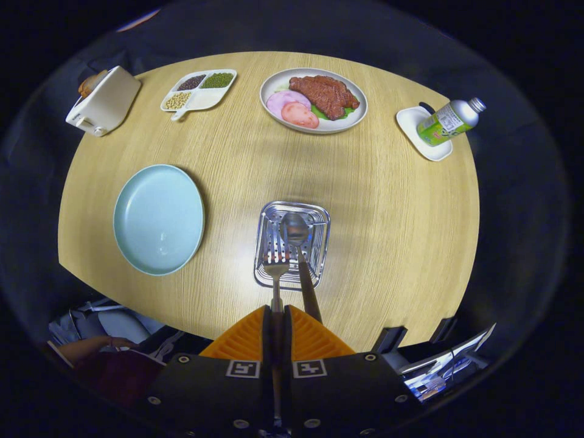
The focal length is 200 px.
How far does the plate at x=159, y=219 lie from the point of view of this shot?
About 0.292m.

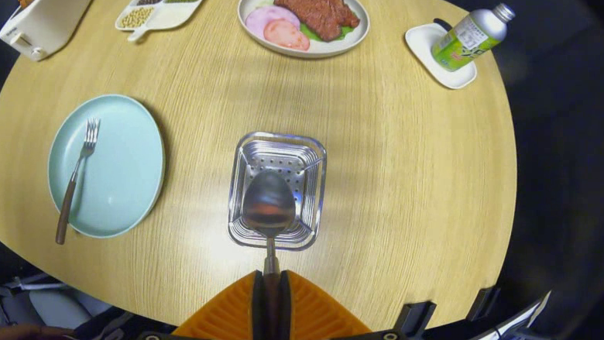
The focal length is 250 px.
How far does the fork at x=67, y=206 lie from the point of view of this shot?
About 0.217m.

